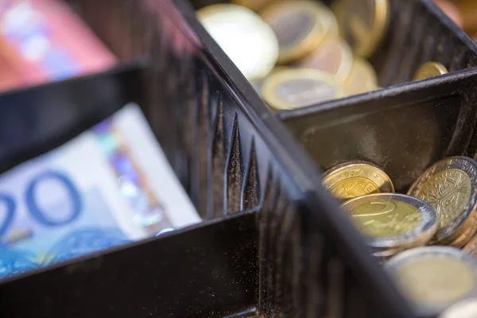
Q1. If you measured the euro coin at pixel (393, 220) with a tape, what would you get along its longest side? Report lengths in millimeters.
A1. ~23 mm

